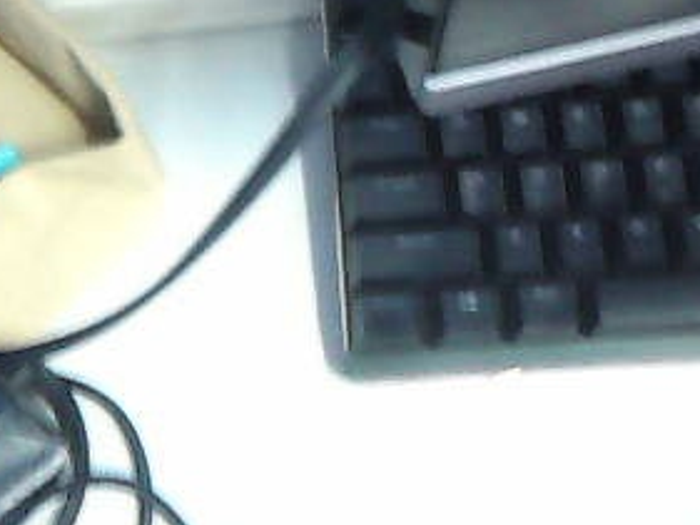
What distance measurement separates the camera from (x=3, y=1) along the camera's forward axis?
0.356 metres

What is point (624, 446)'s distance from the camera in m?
0.364

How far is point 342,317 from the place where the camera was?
1.158 feet

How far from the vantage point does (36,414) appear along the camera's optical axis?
0.324m

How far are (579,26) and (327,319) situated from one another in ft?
0.541

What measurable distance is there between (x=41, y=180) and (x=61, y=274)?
32 mm

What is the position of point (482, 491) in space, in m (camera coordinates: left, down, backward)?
(-0.042, 0.072, -0.359)

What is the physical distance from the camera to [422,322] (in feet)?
1.125

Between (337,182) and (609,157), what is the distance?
0.280 ft

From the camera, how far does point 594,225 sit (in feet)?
1.137

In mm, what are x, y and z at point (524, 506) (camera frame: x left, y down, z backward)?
(-55, 77, -358)

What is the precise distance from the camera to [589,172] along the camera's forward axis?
0.350 metres

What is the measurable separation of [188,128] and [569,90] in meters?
0.130

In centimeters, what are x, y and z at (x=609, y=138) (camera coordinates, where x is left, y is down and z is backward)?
(-8.1, -3.9, -35.4)

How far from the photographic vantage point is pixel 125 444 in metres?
0.358

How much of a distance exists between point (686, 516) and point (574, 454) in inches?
1.54

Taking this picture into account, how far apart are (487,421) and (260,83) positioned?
5.54 inches

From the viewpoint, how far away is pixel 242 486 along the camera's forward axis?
357 mm
